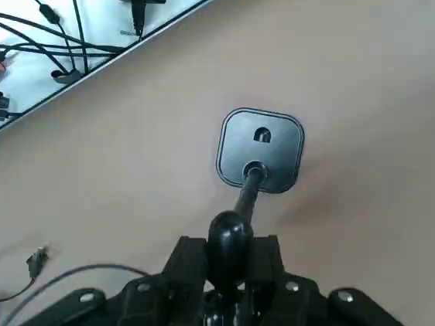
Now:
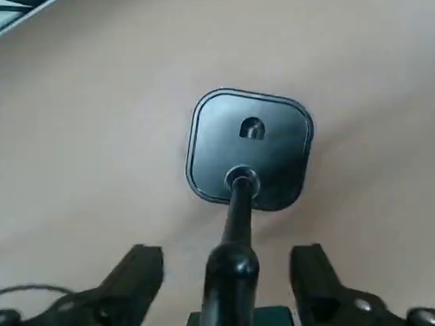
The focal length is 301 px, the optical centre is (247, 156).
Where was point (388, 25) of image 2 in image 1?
[358, 65]
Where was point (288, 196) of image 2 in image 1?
[287, 182]
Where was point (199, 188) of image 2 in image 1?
[225, 176]
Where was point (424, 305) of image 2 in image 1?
[389, 268]
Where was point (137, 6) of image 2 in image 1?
[186, 52]
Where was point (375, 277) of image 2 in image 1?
[352, 245]
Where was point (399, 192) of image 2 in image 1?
[368, 182]
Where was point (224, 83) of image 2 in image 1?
[244, 104]
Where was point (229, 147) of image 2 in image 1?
[246, 147]
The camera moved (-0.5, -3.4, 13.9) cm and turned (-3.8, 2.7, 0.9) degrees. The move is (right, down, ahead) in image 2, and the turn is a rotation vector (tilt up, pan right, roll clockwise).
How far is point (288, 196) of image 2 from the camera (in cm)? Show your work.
Same point in image 1: (287, 182)
Lens distortion: small
Corrected for the turn = (287, 182) rotated by (3.8, -2.7, -0.9) degrees = (273, 161)
Disparity in y = 161 − 196 = -35 px
Pixels from centre = 161 − 156 = 5 px
Depth = (focal length × move down − pixels from centre × move ahead) / disparity = (301 × (-3.4) − 5 × 13.9) / (-35) = (-1023.4 − 69.5) / (-35) = -1092.9 / (-35) = 31.2 cm
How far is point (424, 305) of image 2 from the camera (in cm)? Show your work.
Same point in image 1: (389, 268)
Lens distortion: small
Corrected for the turn = (389, 268) rotated by (3.8, -2.7, -0.9) degrees = (371, 242)
Disparity in y = 242 − 305 = -63 px
Pixels from centre = 242 − 156 = 86 px
Depth = (focal length × move down − pixels from centre × move ahead) / disparity = (301 × (-3.4) − 86 × 13.9) / (-63) = (-1023.4 − 1195.4) / (-63) = -2218.8 / (-63) = 35.2 cm
